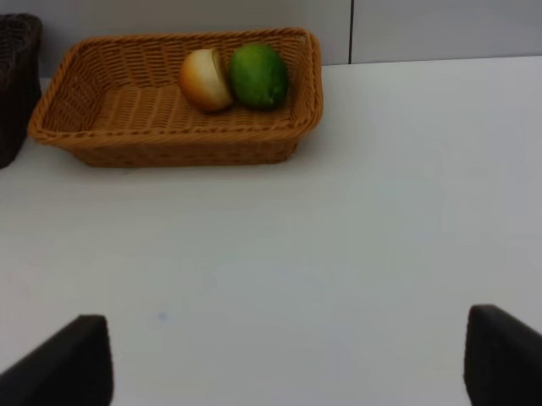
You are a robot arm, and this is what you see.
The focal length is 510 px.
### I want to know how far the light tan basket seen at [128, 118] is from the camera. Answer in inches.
Estimated at 22.4 in.

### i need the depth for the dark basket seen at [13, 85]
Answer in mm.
I'd estimate 504 mm.

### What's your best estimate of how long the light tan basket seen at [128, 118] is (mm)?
around 279 mm

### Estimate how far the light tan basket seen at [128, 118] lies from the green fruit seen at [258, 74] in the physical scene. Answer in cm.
Around 15.7 cm.

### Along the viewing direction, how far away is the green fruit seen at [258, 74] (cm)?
Depth: 52.2 cm.

